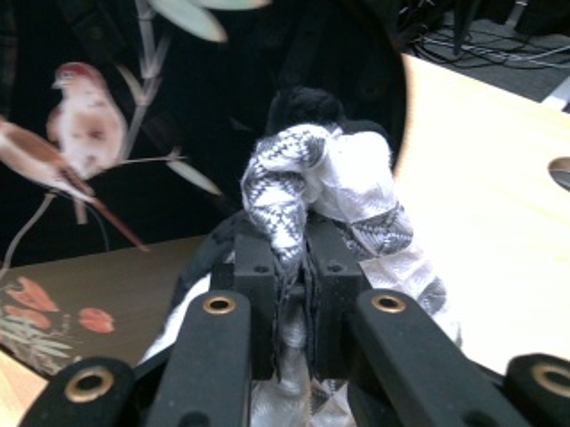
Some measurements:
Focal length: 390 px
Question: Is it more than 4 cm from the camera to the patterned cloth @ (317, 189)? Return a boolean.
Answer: True

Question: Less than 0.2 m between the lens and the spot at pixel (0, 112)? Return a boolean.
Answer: True

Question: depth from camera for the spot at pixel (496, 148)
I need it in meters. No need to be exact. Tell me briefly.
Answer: From the lens, the spot at pixel (496, 148) is about 0.36 m away.

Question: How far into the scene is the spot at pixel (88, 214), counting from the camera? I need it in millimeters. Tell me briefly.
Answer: The camera sees the spot at pixel (88, 214) at a depth of 121 mm.

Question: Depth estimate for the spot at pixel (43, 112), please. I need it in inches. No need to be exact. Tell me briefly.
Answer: The spot at pixel (43, 112) sits 4 in from the camera.

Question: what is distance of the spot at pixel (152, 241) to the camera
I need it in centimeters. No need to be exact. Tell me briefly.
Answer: The spot at pixel (152, 241) lies at roughly 13 cm from the camera.

